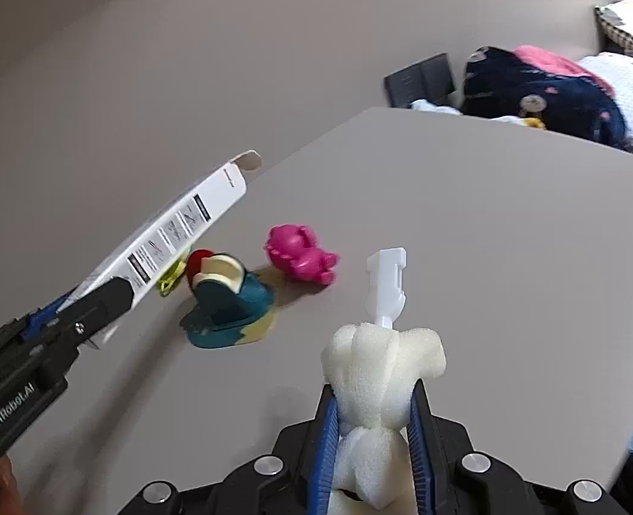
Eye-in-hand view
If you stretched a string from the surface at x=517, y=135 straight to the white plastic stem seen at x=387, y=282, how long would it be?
34.2 cm
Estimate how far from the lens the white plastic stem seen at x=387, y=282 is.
14.2 cm
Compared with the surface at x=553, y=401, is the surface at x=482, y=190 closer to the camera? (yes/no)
No
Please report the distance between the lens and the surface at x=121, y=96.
36.7 cm
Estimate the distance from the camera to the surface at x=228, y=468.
20.0 cm
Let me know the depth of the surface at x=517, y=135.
36.9 cm
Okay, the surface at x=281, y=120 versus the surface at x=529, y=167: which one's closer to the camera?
The surface at x=529, y=167
